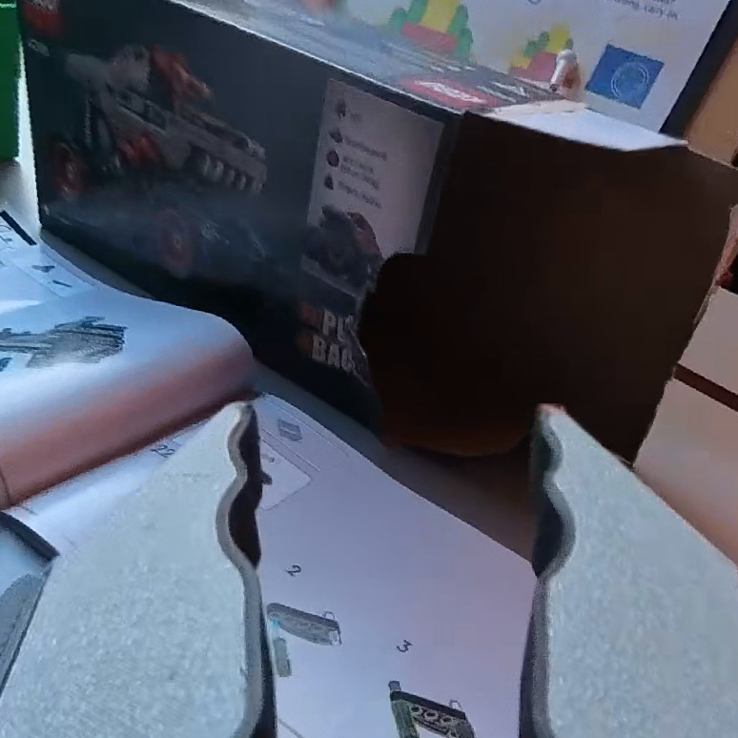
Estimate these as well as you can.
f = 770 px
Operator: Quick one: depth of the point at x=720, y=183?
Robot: 11.8in
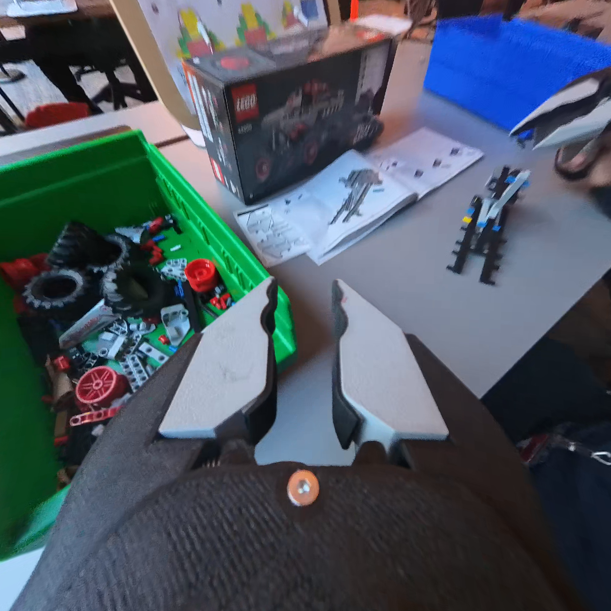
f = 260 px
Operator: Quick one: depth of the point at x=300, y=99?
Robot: 12.6in
